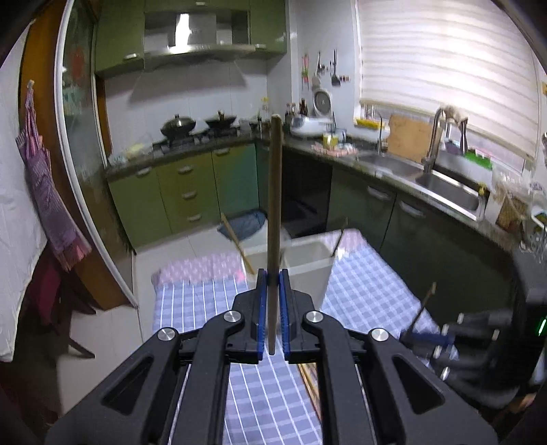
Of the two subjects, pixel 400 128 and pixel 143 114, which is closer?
pixel 400 128

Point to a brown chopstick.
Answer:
[274,191]

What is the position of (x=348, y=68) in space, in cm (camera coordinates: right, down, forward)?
(59.8, -121.5, 123.0)

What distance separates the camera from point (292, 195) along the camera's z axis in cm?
152.6

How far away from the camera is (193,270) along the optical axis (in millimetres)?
517

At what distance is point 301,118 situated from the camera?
4.778 feet

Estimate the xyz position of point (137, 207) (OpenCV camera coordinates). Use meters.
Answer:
(-1.068, -0.135, 1.428)

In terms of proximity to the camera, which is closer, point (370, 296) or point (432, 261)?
point (370, 296)

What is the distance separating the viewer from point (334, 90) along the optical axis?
1431mm

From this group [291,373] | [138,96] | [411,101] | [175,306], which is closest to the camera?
[291,373]

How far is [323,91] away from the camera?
4.607 ft

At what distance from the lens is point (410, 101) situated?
1.004m

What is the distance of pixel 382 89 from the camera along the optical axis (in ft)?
3.776

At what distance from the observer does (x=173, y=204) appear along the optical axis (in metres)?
1.598

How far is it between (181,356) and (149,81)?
219.9cm

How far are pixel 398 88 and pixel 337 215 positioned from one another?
3.399 ft

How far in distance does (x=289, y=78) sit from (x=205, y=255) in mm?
1809

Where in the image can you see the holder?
[308, 260]

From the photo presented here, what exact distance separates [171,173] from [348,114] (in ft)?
4.810
